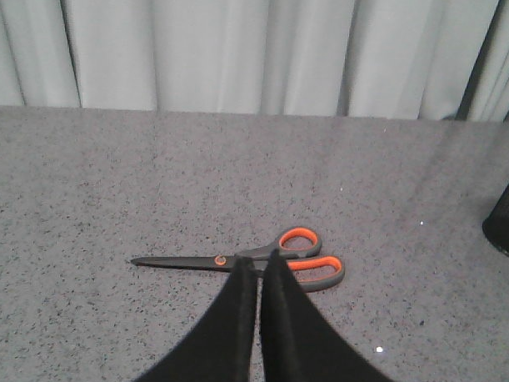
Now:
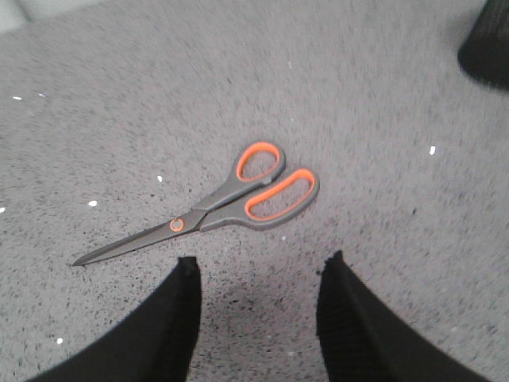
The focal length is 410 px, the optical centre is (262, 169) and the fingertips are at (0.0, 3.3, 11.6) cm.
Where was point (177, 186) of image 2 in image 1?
[228, 237]
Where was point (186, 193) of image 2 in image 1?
[233, 244]
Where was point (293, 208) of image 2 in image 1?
[317, 281]
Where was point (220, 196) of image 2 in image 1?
[261, 252]
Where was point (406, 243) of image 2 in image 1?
[408, 344]
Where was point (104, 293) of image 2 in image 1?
[145, 289]
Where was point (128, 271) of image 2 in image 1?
[169, 281]
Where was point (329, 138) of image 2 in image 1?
[361, 246]
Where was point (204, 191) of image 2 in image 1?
[248, 248]
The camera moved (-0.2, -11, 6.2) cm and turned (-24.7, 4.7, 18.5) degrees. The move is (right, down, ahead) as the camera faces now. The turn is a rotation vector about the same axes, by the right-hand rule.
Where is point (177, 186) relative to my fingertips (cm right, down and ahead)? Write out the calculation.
In image 1: (228, 237)
Lens distortion: small
With the camera's turn undone = (228, 237) rotated by (24.7, -4.7, -18.5) degrees = (188, 73)
Shift in y = 73 - 186 = -113 px
Pixels from centre = 73 - 169 = -96 px
Depth = (focal length * move down - pixels from centre * move ahead) / shift = (410 * (-11) - (-96) * 6.2) / (-113) = (-4510 - (-595.2)) / (-113) = -3914.8 / (-113) = 34.6 cm
Right of the camera = (x - centre x) * depth / focal length = (177 - 262) * 34.6 / 410 = -7.2 cm
Down from the camera = (y - centre y) * depth / focal length = (186 - 169) * 34.6 / 410 = 1.4 cm
Offset = (right, down, depth) - fingertips = (-7.2, 1.4, 34.6) - (0.0, 3.3, 11.6) = (-7.2, -1.9, 23.0) cm
Between the fingers? no
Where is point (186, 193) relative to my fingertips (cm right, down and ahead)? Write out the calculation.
In image 1: (233, 244)
Lens distortion: small
With the camera's turn undone = (233, 244) rotated by (24.7, -4.7, -18.5) degrees = (195, 78)
Shift in y = 78 - 193 = -115 px
Pixels from centre = 78 - 169 = -91 px
Depth = (focal length * move down - pixels from centre * move ahead) / shift = (410 * (-11) - (-91) * 6.2) / (-115) = (-4510 - (-564.2)) / (-115) = -3945.8 / (-115) = 34.3 cm
Right of the camera = (x - centre x) * depth / focal length = (186 - 262) * 34.3 / 410 = -6.4 cm
Down from the camera = (y - centre y) * depth / focal length = (193 - 169) * 34.3 / 410 = 2.0 cm
Offset = (right, down, depth) - fingertips = (-6.4, 2.0, 34.3) - (0.0, 3.3, 11.6) = (-6.4, -1.3, 22.7) cm
Between the fingers? no
